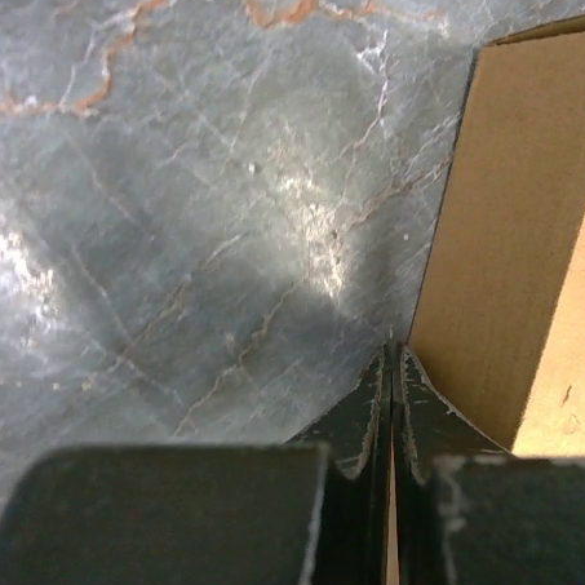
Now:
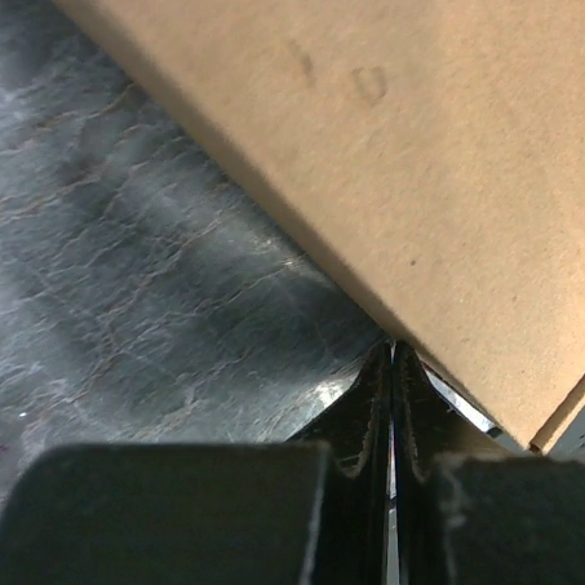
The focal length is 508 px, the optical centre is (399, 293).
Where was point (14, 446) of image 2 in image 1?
out of view
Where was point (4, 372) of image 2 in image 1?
out of view
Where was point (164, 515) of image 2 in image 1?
on the gripper
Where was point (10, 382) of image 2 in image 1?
out of view
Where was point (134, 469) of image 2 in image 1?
on the gripper
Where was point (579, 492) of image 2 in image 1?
on the gripper
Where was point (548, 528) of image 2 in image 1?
on the gripper
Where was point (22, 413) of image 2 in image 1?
out of view
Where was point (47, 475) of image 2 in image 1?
on the gripper
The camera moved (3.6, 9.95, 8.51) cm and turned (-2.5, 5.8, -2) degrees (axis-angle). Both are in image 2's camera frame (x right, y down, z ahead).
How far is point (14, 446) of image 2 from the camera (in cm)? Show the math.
Match in image 1: out of view, so can't triangulate
Estimated depth: about 10.4 cm
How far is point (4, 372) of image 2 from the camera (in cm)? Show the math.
Match in image 1: out of view, so can't triangulate
Estimated depth: about 9.8 cm
